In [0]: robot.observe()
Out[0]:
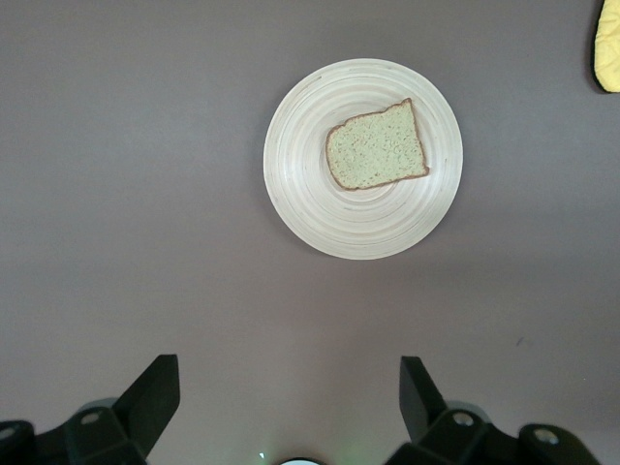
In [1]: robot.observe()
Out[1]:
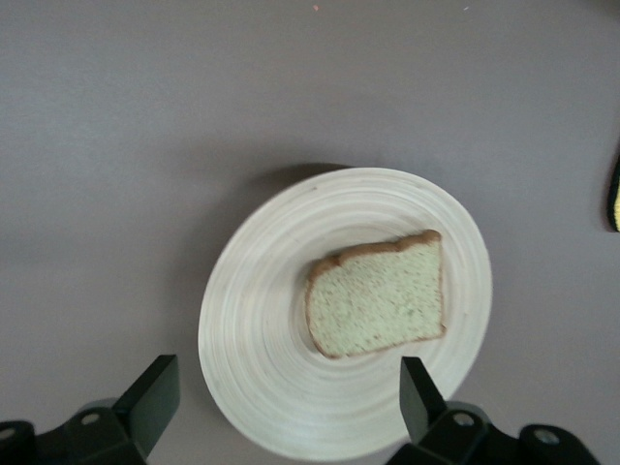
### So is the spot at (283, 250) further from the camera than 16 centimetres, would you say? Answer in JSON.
{"answer": true}

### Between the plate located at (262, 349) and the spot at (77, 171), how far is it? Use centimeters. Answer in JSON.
{"answer_cm": 22.3}

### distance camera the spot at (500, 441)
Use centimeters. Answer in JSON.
{"answer_cm": 10.2}

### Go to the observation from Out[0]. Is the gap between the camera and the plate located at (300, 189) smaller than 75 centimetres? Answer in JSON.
{"answer": true}

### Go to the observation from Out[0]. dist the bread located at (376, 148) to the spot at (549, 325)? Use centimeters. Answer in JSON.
{"answer_cm": 43.4}

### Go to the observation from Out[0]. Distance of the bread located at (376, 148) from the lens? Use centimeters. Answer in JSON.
{"answer_cm": 57.0}

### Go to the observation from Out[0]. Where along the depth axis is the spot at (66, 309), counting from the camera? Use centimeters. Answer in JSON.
{"answer_cm": 67.1}

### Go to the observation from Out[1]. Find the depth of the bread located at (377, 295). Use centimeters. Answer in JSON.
{"answer_cm": 36.9}

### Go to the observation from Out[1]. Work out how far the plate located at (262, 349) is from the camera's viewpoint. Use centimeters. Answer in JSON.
{"answer_cm": 36.2}

